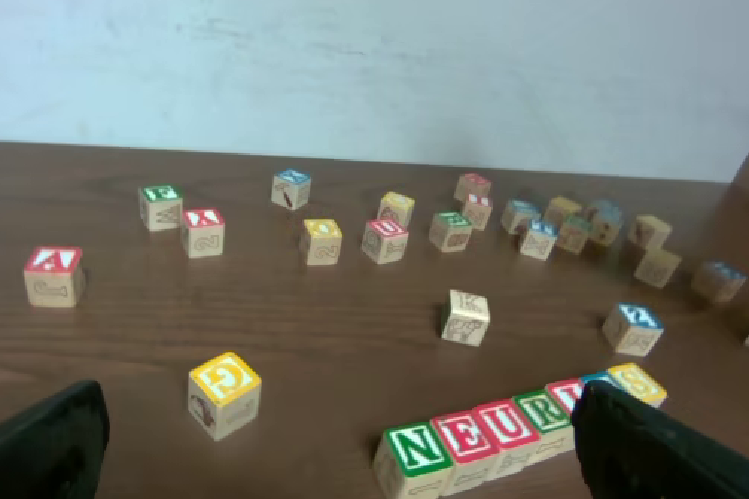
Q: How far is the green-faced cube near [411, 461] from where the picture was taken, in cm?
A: 24.6
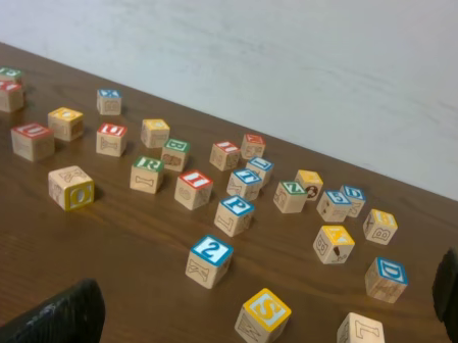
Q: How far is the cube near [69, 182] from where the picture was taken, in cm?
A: 31.7
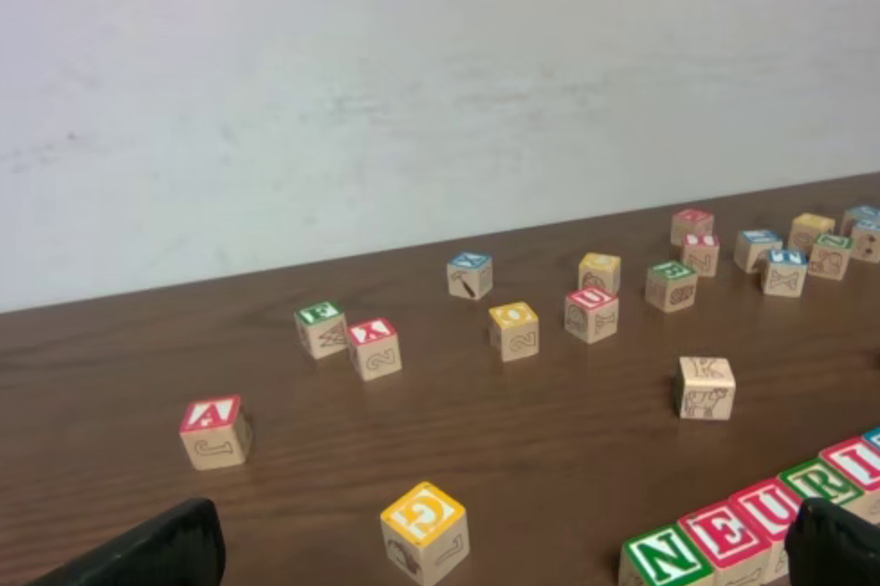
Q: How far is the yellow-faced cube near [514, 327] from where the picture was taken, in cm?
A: 42.0
